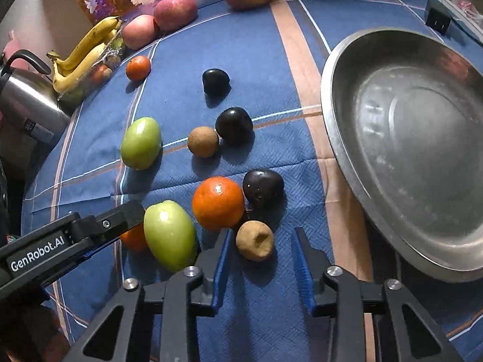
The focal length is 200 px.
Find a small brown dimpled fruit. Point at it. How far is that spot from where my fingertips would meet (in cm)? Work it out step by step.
Where the fingertips would meet: pixel (261, 236), depth ≈ 12.9 cm
Small brown dimpled fruit: pixel (255, 240), depth ≈ 11.9 cm
Forward = object depth - fingertip depth = 11.9 - 12.9 = -1.0 cm
Right of the fingertips ≈ -0.4 cm
Down from the fingertips ≈ 0.0 cm
Total distance = √(forward² + right² + down²) = √((-1.0)² + (-0.4)² + 0.0²) = 1.1 cm
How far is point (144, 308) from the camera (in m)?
0.059
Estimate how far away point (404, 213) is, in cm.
11.8
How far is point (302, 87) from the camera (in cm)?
16.4
